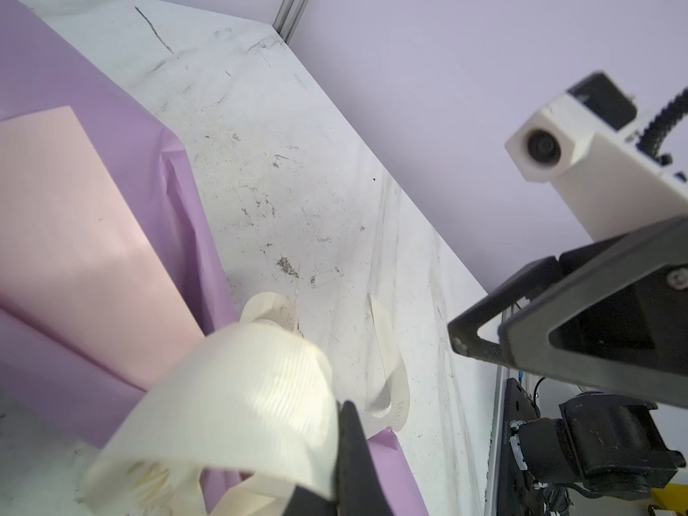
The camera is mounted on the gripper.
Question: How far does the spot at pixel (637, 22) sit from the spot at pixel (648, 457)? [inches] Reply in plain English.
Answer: About 19.8 in.

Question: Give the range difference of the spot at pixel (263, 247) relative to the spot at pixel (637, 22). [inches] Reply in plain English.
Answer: I'd say -3.6 in.

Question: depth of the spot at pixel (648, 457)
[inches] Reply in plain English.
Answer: I'd estimate 11.2 in.

